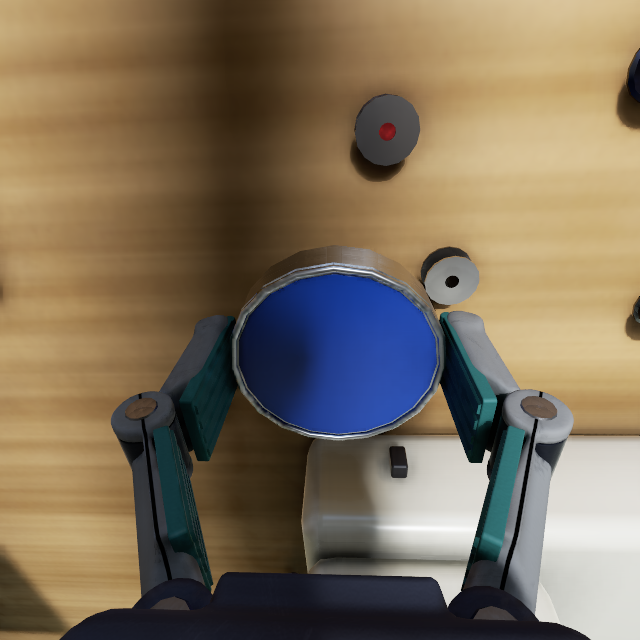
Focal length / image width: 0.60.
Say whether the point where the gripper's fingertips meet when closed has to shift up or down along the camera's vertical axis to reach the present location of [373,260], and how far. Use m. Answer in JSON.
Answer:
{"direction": "up", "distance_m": 0.031}

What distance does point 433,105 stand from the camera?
0.145m

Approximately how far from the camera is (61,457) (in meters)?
0.263

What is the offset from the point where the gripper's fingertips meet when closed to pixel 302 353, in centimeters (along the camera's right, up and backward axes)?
(-1.1, 0.2, 0.7)

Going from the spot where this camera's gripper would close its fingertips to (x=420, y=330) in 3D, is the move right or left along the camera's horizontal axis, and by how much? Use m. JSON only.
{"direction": "right", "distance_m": 0.026}

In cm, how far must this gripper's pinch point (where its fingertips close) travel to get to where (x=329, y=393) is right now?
1.4

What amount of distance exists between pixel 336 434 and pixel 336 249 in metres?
0.070

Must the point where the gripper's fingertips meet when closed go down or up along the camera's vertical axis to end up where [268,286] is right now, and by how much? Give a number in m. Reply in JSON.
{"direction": "up", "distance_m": 0.022}

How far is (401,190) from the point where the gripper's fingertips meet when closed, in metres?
0.076

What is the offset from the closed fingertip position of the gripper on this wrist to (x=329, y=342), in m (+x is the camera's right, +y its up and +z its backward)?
(-0.003, 0.005, 0.009)

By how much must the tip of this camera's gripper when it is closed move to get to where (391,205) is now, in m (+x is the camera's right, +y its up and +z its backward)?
(0.024, 0.061, -0.030)

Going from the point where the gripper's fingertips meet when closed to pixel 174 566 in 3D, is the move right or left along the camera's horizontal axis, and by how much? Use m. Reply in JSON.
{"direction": "left", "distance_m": 0.033}

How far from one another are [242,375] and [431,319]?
0.066 meters

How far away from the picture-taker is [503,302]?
0.612ft

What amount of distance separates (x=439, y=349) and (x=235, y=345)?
0.215 ft

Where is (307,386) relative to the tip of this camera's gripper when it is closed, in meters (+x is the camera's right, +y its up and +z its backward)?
(-0.010, -0.011, -0.001)

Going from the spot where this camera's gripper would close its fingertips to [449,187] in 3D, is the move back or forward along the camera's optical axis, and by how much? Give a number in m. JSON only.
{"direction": "forward", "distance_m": 0.025}

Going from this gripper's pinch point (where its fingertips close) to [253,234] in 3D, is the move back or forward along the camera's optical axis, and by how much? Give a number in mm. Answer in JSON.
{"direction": "forward", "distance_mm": 39}

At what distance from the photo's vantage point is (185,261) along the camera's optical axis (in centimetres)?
18.4

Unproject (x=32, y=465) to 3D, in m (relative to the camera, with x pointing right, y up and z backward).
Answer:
(-0.198, -0.100, -0.270)
